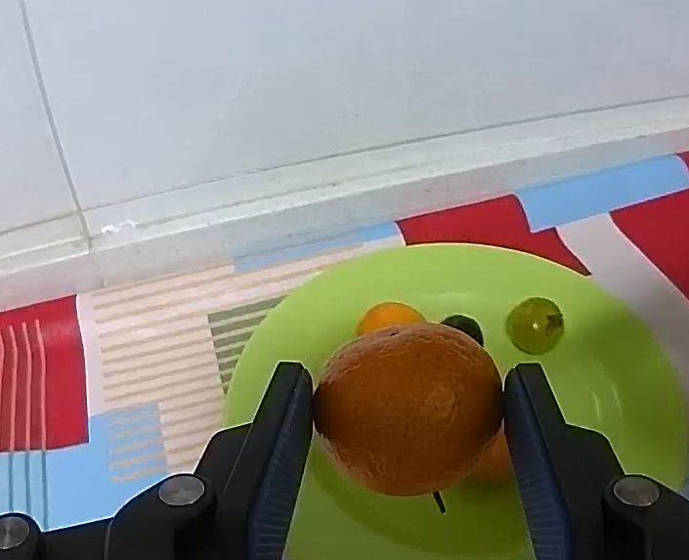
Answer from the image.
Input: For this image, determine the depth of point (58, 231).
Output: About 33.1 cm from the camera.
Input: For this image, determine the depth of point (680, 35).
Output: About 36.7 cm from the camera.
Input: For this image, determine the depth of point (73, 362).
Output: About 31.7 cm from the camera.
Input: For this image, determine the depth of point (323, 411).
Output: About 11.7 cm from the camera.
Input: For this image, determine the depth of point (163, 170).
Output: About 33.0 cm from the camera.
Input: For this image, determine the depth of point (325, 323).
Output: About 31.8 cm from the camera.
